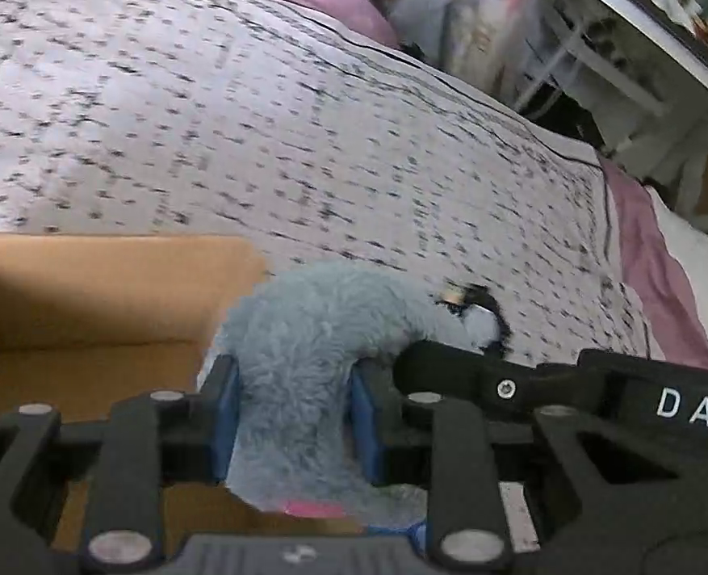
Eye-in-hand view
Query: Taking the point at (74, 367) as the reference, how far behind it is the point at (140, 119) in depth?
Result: Approx. 13.6 centimeters
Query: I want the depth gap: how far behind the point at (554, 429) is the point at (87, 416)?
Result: Approx. 18.7 centimeters
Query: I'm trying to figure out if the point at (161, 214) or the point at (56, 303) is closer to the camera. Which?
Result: The point at (56, 303)
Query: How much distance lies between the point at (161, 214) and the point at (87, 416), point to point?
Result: Approx. 15.7 centimeters
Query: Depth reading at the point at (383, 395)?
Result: Approx. 11.8 centimeters
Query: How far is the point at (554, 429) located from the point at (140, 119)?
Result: Approx. 41.4 centimeters
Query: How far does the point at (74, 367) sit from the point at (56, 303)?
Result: Approx. 4.9 centimeters
